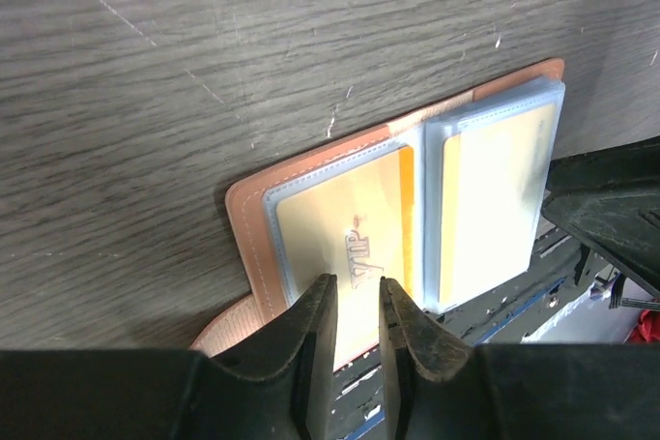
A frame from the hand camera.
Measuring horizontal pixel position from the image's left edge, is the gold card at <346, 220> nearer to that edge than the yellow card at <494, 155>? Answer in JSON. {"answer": "yes"}
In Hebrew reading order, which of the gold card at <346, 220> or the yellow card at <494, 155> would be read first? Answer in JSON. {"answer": "the yellow card"}
